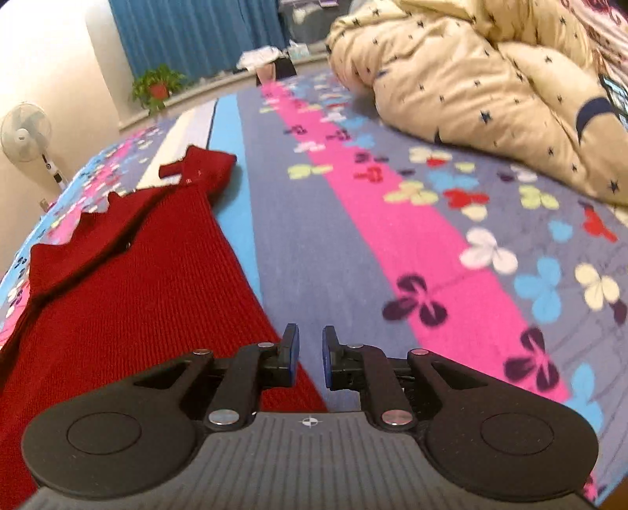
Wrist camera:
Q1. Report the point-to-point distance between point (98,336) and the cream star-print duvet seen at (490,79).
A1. Roughly 70.1 centimeters.

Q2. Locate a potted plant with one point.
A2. (156,86)

